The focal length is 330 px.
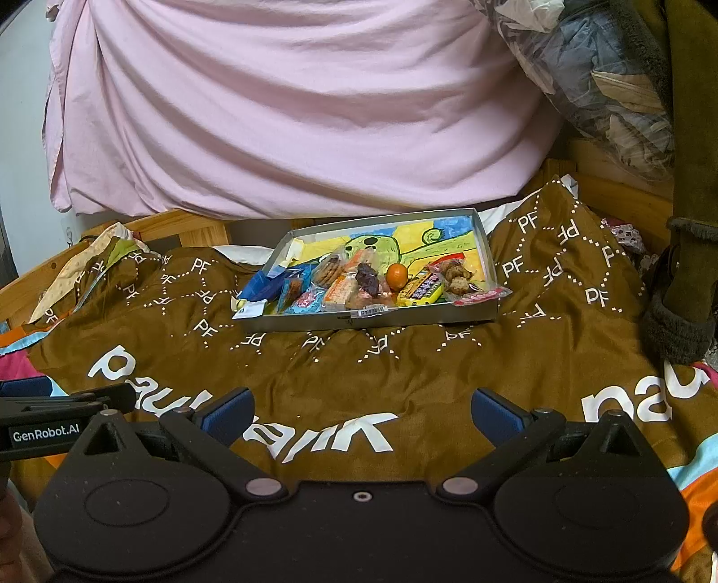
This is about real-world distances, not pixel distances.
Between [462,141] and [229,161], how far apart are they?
1.478 ft

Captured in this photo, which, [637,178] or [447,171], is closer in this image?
[637,178]

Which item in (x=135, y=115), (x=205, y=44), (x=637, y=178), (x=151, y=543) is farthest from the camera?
(x=135, y=115)

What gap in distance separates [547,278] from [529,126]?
0.364 m

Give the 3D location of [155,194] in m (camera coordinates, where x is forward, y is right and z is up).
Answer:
(0.641, -0.488, 0.270)

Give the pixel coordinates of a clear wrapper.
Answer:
(458, 274)

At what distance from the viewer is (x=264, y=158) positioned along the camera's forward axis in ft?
1.774

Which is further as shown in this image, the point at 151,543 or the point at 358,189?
the point at 358,189

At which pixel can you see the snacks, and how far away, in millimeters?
(368, 283), 432 millimeters

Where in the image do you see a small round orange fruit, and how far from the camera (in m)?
(397, 275), 0.432 m

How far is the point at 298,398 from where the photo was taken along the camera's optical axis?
0.353 metres

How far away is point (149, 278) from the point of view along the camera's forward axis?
21.15 inches

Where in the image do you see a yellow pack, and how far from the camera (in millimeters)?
(420,289), 440 millimeters

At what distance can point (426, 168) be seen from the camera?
0.569 m

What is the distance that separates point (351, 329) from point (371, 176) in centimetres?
30.1

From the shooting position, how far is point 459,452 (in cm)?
24.3

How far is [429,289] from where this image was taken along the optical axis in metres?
0.435

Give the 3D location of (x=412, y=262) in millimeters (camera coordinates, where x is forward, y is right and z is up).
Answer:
(521, 76, 75)

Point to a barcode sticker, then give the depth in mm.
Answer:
(373, 310), 392 mm

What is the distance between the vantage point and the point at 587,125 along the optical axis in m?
0.369

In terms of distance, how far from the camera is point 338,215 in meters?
0.608

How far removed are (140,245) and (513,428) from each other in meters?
0.764
